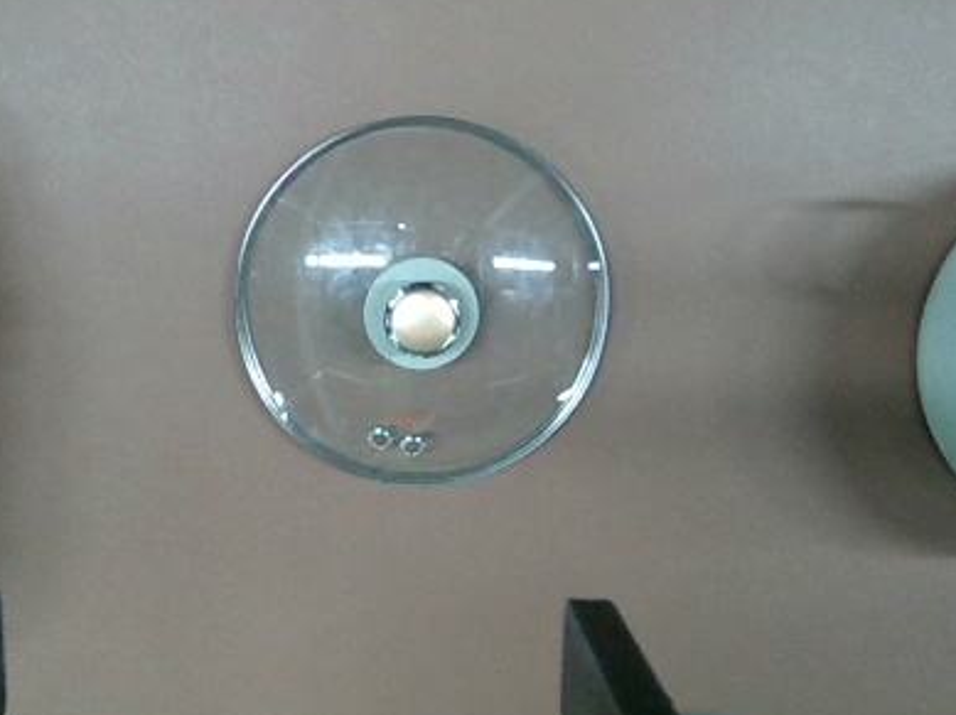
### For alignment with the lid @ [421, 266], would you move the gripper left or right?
Right.

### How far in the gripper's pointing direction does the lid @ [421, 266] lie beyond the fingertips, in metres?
0.431 metres.

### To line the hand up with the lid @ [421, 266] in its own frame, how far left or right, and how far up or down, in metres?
Right 0.057 metres / up 0.040 metres.

